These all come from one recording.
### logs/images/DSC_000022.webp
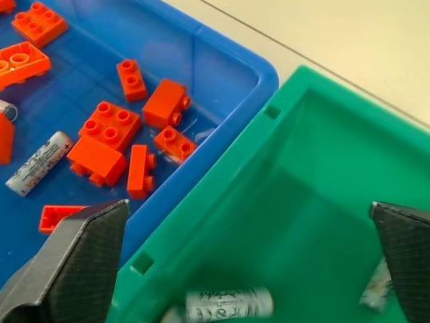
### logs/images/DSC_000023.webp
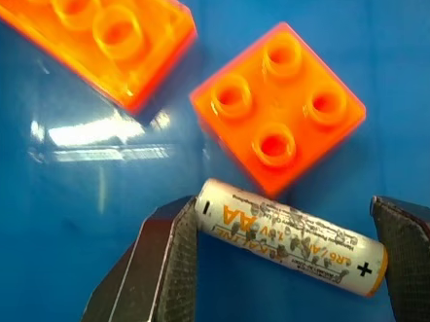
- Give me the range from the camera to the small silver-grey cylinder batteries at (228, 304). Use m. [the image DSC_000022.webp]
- around 0.181 metres
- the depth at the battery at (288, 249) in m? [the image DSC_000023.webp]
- around 0.095 metres
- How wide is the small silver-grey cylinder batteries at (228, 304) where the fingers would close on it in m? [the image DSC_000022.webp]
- around 0.014 metres
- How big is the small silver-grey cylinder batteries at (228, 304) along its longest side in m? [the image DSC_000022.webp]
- around 0.051 metres
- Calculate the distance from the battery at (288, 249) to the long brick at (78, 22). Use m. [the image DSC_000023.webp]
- around 0.079 metres
